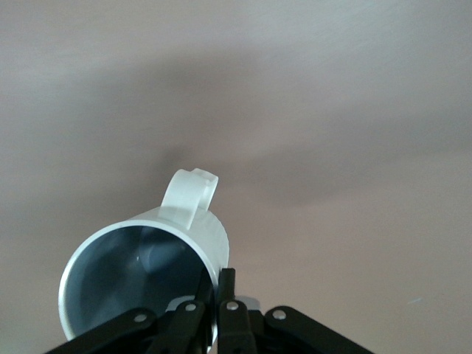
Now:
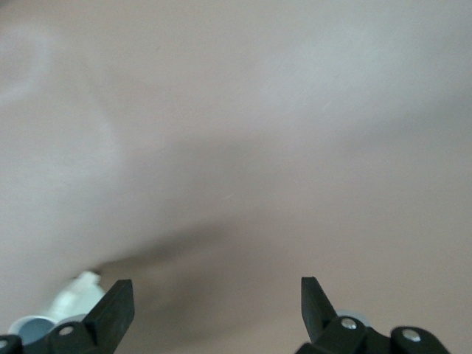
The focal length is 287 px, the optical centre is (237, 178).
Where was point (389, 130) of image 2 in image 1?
[335, 104]
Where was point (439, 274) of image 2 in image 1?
[351, 273]
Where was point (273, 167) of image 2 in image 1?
[184, 122]
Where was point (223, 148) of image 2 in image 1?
[123, 85]
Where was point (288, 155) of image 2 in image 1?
[205, 110]
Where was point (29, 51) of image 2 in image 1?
out of view
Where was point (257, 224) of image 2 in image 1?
[160, 186]
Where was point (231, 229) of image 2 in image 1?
[129, 186]
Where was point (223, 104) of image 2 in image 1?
[124, 23]
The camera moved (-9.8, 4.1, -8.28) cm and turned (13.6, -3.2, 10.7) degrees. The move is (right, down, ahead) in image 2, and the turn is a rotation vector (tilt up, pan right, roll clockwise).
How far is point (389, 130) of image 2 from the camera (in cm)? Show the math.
In image 1: (335, 104)
Lens distortion: small
With the camera's turn undone = (335, 104) rotated by (-13.6, 3.2, -10.7) degrees = (340, 155)
Parallax in x = 340 - 389 = -49 px
Pixels from centre = 340 - 237 = 103 px
Depth = (focal length × move right - pixels from centre × move ahead) / parallax = (287 × (-9.8) - 103 × (-8.28)) / (-49) = (-2812.6 - (-852.84)) / (-49) = -1959.76 / (-49) = 40.0 cm
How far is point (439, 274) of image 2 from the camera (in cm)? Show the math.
In image 1: (351, 273)
Lens distortion: small
With the camera's turn undone = (351, 273) rotated by (-13.6, 3.2, -10.7) degrees = (409, 331)
Parallax in y = 331 - 274 = 57 px
Pixels from centre = 331 - 178 = 153 px
Depth = (focal length × move down - pixels from centre × move ahead) / parallax = (287 × 4.1 - 153 × (-8.28)) / 57 = (1176.7 - (-1266.84)) / 57 = 2443.54 / 57 = 42.9 cm
